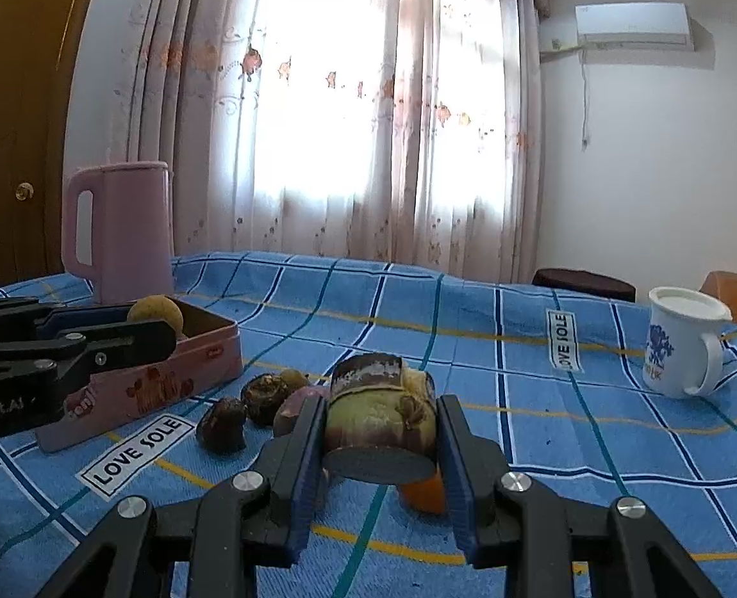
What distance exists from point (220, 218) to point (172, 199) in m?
0.17

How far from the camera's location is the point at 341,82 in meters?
1.35

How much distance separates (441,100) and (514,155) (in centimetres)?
69.6

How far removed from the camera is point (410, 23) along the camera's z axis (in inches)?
56.22

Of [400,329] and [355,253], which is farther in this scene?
[355,253]

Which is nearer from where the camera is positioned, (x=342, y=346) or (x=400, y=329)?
(x=342, y=346)

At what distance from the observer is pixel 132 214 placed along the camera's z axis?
0.49m

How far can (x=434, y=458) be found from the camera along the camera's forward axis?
0.10 m

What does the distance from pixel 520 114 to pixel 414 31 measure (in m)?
0.98

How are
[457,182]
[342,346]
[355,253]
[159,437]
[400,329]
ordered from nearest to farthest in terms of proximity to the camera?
[159,437], [342,346], [400,329], [355,253], [457,182]

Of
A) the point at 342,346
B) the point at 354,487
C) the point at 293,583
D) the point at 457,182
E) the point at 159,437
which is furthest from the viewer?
the point at 457,182

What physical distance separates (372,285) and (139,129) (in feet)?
3.02

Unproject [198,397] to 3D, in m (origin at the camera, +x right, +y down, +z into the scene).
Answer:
(-0.138, 0.079, 0.291)

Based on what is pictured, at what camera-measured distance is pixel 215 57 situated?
40.30 inches

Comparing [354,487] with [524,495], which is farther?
[354,487]

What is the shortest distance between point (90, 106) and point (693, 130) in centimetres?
289.3

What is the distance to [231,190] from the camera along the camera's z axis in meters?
1.19

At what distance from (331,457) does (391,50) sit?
1.67 metres

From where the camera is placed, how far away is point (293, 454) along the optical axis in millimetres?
88

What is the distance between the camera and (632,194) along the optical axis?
1.99 m

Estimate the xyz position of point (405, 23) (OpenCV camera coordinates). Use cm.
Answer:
(15.3, -120.4, 140.4)

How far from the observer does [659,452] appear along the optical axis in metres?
0.22

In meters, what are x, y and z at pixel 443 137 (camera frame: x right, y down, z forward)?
(0.359, -0.777, 1.761)
